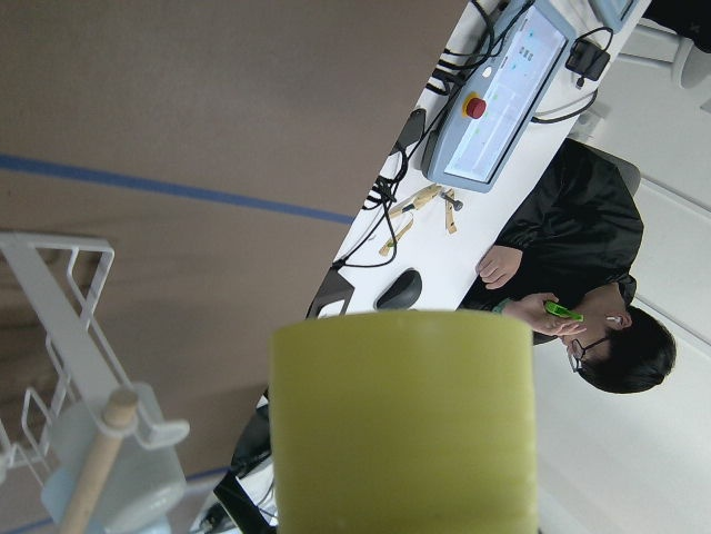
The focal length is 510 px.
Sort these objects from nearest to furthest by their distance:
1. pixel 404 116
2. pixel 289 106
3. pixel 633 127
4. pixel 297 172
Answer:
1. pixel 289 106
2. pixel 297 172
3. pixel 404 116
4. pixel 633 127

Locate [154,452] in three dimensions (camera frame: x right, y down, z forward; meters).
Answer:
(-0.135, 0.125, 0.344)

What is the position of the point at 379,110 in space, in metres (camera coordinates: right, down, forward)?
(0.022, -0.154, 0.511)

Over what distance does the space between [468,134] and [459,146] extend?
0.075 feet

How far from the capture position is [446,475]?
0.122 metres

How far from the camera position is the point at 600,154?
133.1 cm

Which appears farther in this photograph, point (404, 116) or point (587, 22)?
point (587, 22)

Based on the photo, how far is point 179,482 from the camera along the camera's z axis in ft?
1.150

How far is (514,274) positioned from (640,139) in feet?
4.525

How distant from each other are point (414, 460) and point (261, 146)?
362 mm

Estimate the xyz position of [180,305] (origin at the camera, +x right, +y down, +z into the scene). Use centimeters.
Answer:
(-16.6, 3.8, 48.3)

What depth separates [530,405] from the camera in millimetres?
145

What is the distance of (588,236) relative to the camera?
48.07 inches

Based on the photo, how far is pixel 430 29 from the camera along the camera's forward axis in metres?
0.493

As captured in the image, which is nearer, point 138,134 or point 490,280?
point 138,134

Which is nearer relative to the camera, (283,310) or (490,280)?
(283,310)

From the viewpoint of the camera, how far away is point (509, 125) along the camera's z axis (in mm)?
855

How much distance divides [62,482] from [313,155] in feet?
1.084

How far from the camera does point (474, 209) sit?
3.326 feet

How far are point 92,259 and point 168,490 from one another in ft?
0.581

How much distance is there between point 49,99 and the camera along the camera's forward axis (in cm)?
30.9

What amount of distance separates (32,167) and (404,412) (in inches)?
12.30

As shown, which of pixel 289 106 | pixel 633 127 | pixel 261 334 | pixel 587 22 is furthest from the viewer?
pixel 633 127
